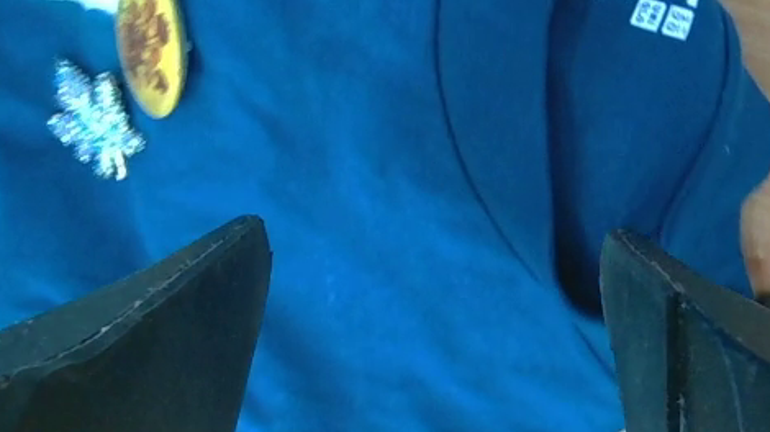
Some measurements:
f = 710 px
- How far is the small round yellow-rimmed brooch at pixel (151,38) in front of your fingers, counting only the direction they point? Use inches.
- Something like 2 in.
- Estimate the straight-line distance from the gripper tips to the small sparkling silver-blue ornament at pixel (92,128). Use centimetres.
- I'd put it at 13 cm.
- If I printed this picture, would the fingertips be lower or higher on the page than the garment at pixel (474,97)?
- In the picture, the fingertips appear lower than the garment at pixel (474,97).
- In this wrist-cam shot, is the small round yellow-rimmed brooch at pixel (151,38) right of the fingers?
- No
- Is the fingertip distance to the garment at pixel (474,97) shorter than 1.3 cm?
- No
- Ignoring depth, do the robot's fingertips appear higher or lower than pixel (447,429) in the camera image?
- The robot's fingertips are higher in the camera image.
